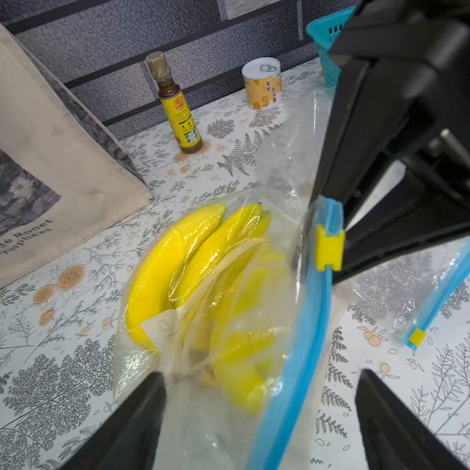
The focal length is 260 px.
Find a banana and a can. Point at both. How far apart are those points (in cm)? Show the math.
Banana: at (178, 243), depth ≈ 22.4 cm
Can: at (261, 71), depth ≈ 49.8 cm
Difference in the image plane ≈ 30.4 cm
Depth difference = 49.8 − 22.4 = 27.4 cm
Total distance = √(difference in the image plane² + depth difference²) = √(30.4² + 27.4²) = 40.9 cm
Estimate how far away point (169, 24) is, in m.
0.501
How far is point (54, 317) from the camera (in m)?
0.348
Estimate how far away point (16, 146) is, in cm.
29.8
